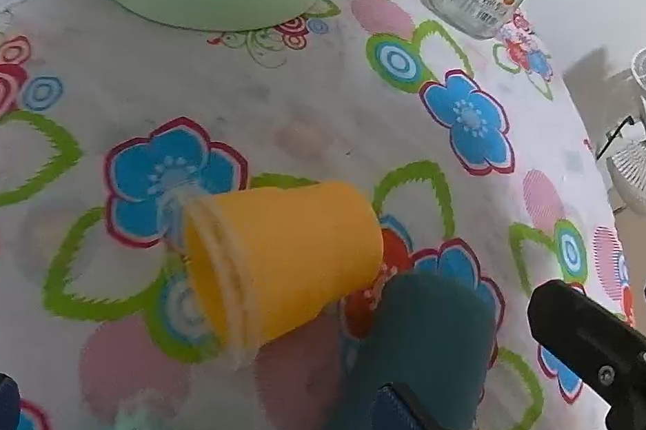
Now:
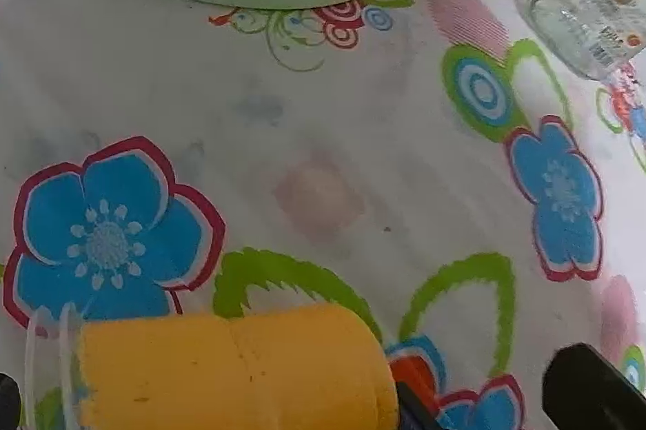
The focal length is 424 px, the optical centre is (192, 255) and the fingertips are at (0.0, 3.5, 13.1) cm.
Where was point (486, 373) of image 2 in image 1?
[441, 237]
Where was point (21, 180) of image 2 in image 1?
[105, 153]
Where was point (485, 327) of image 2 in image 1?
[430, 208]
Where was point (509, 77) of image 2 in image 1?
[417, 49]
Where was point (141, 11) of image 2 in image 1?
[161, 40]
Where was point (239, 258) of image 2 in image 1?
[260, 180]
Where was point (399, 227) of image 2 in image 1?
[357, 151]
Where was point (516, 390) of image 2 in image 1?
[467, 248]
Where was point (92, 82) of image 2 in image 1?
[140, 88]
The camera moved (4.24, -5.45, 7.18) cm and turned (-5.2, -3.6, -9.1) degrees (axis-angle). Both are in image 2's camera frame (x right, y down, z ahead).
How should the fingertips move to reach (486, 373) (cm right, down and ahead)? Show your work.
Match in image 1: (441, 237)
Lens distortion: too large to triangulate
Depth ≈ 13.9 cm
Right of the camera ≈ 12.1 cm
Down from the camera ≈ 4.9 cm
Offset = (right, down, depth) - fingertips = (12.1, 4.9, 13.9) - (0.0, 3.5, 13.1) = (12.1, 1.4, 0.8) cm
Between the fingers? no
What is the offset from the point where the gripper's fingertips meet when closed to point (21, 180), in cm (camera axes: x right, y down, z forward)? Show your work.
Match in image 1: (105, 153)
Lens distortion: large, but it mostly cancels out here
Without the rotation = (105, 153) rotated by (5.2, 3.6, 9.1) degrees = (151, 102)
Parallax in x = 151 - 21 = 130 px
Pixels from centre = 151 - 192 = -41 px
Depth = (focal length · move right - pixels from centre · move ahead) / parallax = (424 · 4.24 - (-41) · 7.18) / 130 = (1797.76 - (-294.38)) / 130 = 2092.14 / 130 = 16.1 cm
Right of the camera ≈ -7.0 cm
Down from the camera ≈ -3.0 cm
Offset = (right, down, depth) - fingertips = (-7.0, -3.0, 16.1) - (0.0, 3.5, 13.1) = (-7.0, -6.5, 3.0) cm
Between the fingers? no
